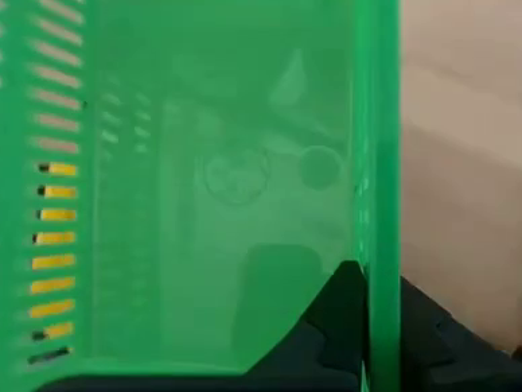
Query: What's the spatial distance between the worktop located at (x=512, y=111) and pixel (x=420, y=228)? I need it in millimeters.
Result: 116 mm
Query: What's the camera's distance to pixel (x=507, y=193)? I need it in millimeters.
Result: 311 mm
Query: Could you estimate how far the worktop located at (x=512, y=111) is from the camera? I need it in millimeters.
Result: 298 mm
Query: What depth would a depth sensor at the camera report for pixel (x=420, y=228)? I need it in millimeters.
Result: 346 mm
Query: Pick the nearer of pixel (x=432, y=91) and pixel (x=394, y=330).
Result: Pixel (x=394, y=330)
Query: How far does the camera sit from pixel (x=449, y=331)? I need it in millimeters.
Result: 63 mm
